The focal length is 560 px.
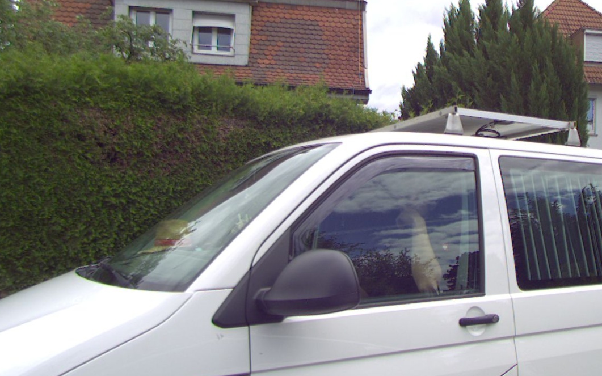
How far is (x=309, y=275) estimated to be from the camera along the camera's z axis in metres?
3.65

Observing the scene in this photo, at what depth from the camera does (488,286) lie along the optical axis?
220 centimetres

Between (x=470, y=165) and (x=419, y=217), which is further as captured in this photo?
(x=419, y=217)

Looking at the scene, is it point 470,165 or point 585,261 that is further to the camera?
point 585,261

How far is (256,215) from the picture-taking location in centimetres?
192

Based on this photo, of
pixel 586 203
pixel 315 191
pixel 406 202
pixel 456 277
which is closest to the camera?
pixel 315 191

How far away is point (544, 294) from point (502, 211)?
40 centimetres

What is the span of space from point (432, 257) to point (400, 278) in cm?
19

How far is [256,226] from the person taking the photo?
189 centimetres

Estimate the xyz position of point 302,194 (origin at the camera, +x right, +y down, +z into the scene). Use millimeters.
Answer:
(9, 22, 1993)

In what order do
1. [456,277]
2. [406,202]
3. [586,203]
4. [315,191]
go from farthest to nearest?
1. [586,203]
2. [406,202]
3. [456,277]
4. [315,191]

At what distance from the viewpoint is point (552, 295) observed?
7.57 ft

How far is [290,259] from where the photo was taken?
66.6 inches

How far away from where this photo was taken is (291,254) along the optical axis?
6.40 ft

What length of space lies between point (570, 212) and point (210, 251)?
1800 millimetres

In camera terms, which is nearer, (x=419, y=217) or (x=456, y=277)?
(x=456, y=277)

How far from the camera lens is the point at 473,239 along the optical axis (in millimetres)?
2245

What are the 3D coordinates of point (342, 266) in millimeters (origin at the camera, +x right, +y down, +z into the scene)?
(254, 454, 3338)

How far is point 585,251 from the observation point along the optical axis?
2.58 meters

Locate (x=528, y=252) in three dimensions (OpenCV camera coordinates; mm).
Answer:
(1014, 276, 2382)

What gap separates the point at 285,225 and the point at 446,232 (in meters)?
0.79

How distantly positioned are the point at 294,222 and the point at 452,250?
0.73 meters

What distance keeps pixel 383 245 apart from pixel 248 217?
2.72 feet
